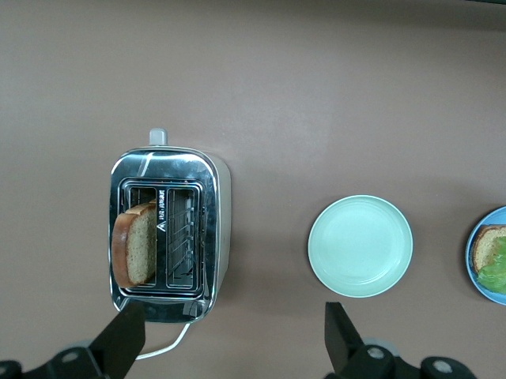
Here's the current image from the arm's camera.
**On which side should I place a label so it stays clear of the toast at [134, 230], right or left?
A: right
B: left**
A

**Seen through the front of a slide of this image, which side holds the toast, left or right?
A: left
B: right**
A

